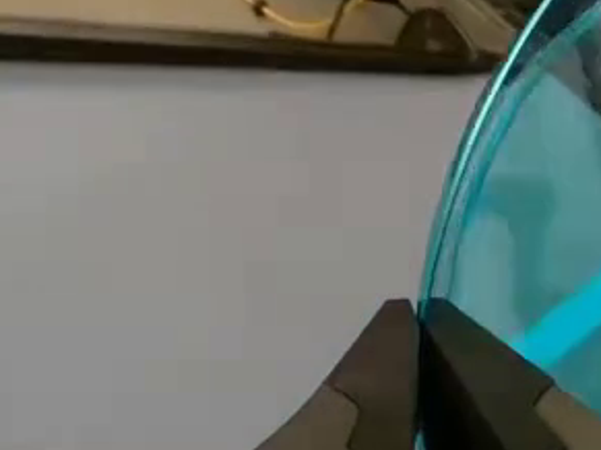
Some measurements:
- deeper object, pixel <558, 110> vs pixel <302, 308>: pixel <302, 308>
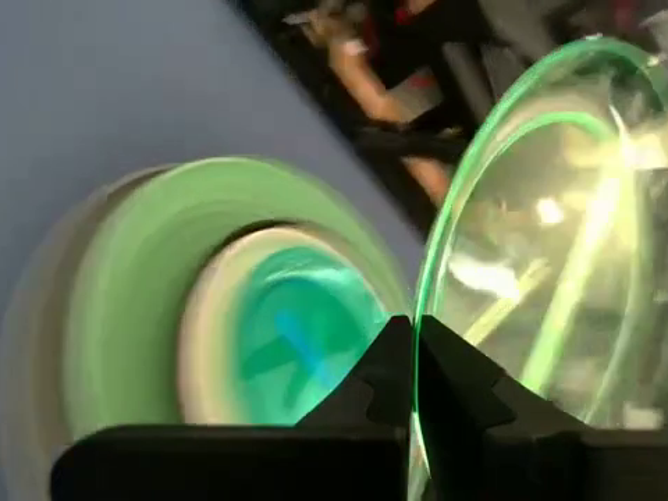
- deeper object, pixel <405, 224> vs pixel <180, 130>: pixel <405, 224>
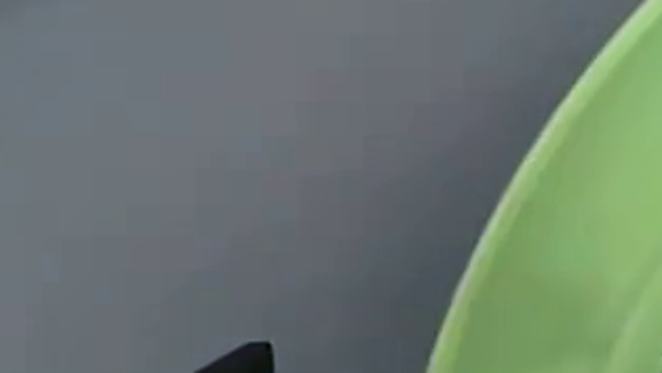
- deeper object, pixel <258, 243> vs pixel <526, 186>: pixel <258, 243>
